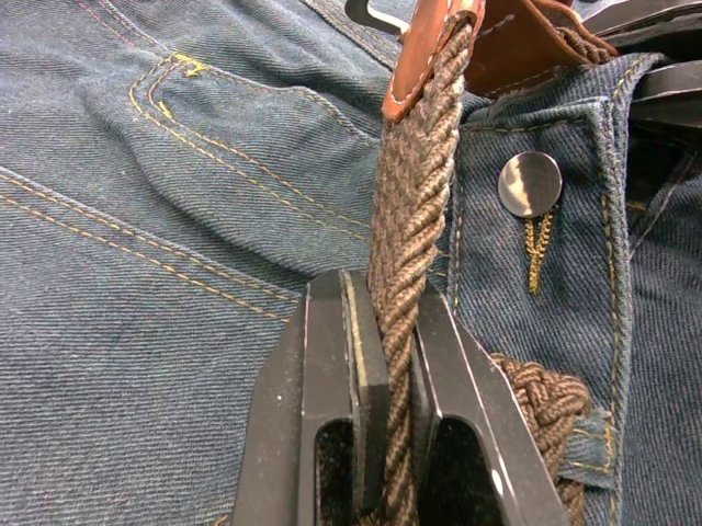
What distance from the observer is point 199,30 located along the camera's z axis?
17.8 cm

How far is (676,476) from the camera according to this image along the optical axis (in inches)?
3.77

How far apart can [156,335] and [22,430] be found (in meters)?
0.031

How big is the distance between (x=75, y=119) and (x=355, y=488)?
0.147 metres

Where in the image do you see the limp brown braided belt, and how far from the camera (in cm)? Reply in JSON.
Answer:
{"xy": [417, 207], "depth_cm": 6.8}

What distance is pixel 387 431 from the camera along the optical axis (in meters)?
0.061

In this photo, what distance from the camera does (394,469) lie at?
62mm

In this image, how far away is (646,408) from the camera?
0.102 meters

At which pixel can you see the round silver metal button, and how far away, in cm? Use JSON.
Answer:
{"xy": [530, 182], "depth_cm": 10.3}

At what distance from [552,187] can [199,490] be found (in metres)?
0.101

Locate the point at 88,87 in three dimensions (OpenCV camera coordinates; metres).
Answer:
(-0.092, -0.062, 0.155)

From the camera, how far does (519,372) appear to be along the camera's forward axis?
8.8 cm

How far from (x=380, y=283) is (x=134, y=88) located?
0.434ft

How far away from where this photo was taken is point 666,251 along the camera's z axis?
0.118m

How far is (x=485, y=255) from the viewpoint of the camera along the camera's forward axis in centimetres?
10.5

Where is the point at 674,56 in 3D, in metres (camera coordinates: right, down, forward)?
(0.082, -0.051, 0.106)

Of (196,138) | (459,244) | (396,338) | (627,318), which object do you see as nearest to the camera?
(396,338)

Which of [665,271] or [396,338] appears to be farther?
[665,271]

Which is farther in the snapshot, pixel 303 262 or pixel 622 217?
pixel 303 262
